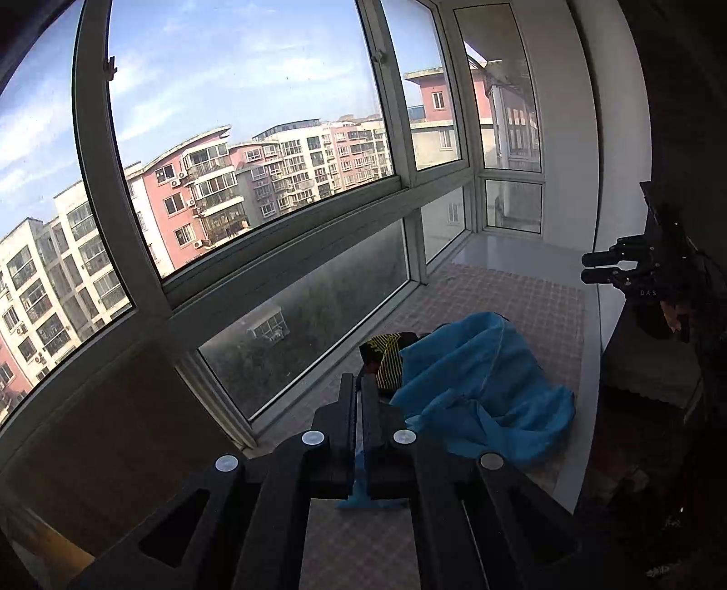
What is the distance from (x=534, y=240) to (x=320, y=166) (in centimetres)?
130.5

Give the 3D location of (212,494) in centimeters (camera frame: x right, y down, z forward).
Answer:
(-3.7, 4.8, 5.1)

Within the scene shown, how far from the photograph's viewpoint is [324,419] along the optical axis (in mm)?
89

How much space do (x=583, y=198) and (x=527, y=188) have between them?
0.347 metres

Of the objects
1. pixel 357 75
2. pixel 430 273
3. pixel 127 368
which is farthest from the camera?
pixel 430 273

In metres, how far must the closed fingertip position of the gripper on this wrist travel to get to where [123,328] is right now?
0.461

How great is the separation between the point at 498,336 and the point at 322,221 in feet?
1.775

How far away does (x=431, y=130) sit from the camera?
1.042m

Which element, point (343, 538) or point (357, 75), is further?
point (357, 75)

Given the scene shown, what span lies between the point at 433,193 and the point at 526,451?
0.985 metres

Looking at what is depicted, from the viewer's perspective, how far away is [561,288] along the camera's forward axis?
944mm

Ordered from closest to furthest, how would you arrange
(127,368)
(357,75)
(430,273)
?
(127,368), (357,75), (430,273)

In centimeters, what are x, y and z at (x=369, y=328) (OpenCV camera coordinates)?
(3.4, 7.7, 96.8)

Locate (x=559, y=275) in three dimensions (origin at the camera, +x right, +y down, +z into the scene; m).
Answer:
(0.902, -0.138, 1.021)

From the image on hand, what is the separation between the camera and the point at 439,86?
1.008m

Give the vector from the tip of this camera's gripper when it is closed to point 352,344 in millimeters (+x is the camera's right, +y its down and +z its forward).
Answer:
(-25, 92, 779)

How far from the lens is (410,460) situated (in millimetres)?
69

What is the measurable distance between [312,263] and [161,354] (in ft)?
1.309

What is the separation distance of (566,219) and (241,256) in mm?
1553

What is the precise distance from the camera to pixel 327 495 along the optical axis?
0.065 m

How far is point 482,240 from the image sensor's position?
1.449 metres

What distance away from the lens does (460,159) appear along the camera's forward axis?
1.268 meters

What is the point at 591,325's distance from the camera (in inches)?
28.97

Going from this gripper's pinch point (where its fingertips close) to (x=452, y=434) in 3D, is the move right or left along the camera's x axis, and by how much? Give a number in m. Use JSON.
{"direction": "right", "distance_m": 0.191}

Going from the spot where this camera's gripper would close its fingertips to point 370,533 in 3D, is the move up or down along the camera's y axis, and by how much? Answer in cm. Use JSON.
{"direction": "down", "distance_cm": 41.8}

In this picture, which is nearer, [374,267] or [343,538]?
[343,538]

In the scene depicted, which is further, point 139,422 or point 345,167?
point 345,167
